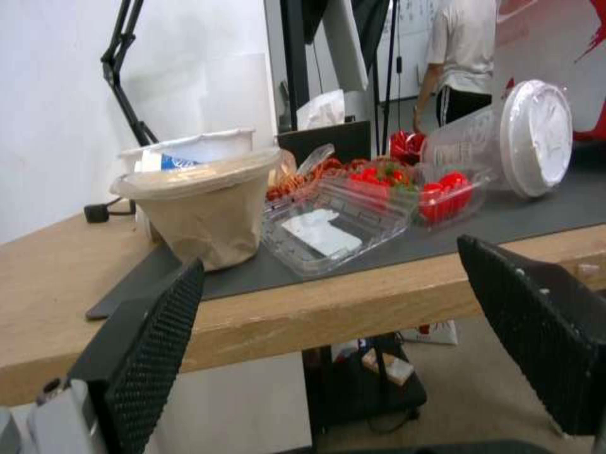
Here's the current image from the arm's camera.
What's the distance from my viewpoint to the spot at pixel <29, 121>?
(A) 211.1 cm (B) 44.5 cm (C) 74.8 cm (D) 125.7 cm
C
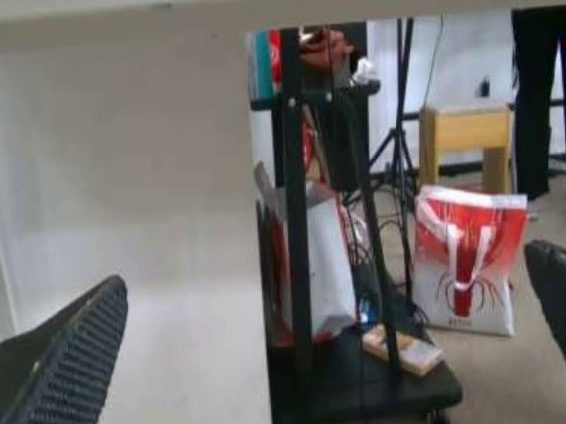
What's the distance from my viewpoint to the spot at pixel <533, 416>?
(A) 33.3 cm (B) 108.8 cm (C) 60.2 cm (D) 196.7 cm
B
